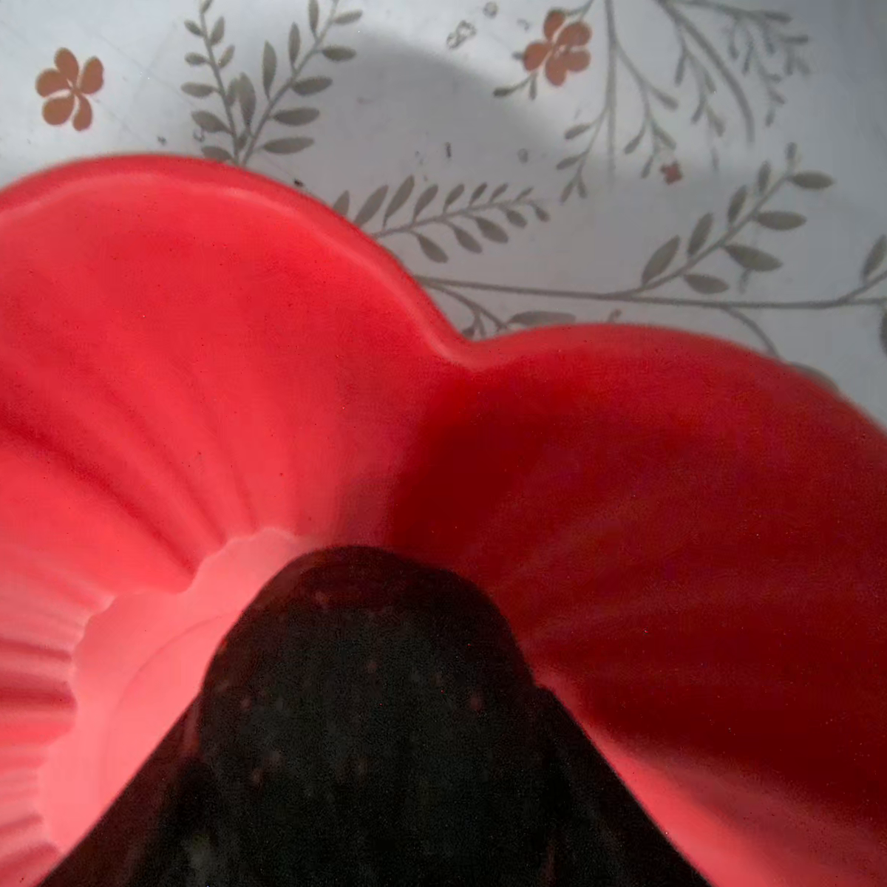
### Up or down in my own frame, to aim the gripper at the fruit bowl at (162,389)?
The gripper should go up.

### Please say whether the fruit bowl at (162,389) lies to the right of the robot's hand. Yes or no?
No.

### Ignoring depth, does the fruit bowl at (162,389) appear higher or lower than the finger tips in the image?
In the image, the fruit bowl at (162,389) appears higher than the finger tips.

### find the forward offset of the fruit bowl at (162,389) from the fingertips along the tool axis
Around 0.02 m to go.

